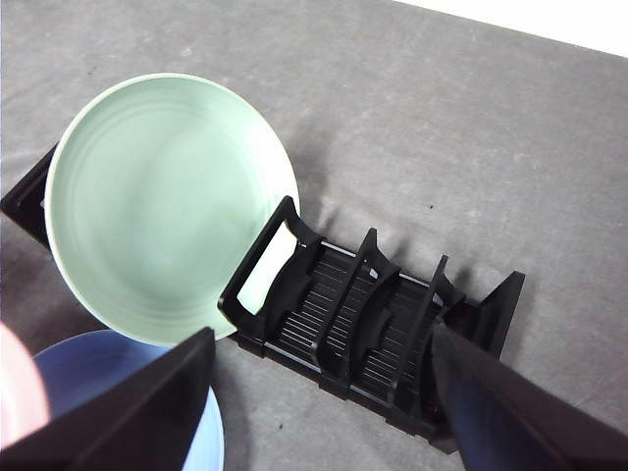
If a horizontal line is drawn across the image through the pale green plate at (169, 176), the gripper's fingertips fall below it.
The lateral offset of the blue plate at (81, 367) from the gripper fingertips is 20 cm left.
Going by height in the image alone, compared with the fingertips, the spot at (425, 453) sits lower.
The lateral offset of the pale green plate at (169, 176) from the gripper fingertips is 12 cm left.
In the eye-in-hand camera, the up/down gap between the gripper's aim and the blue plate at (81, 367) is 16 cm down.
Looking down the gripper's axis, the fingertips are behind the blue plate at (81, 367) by 20 cm.
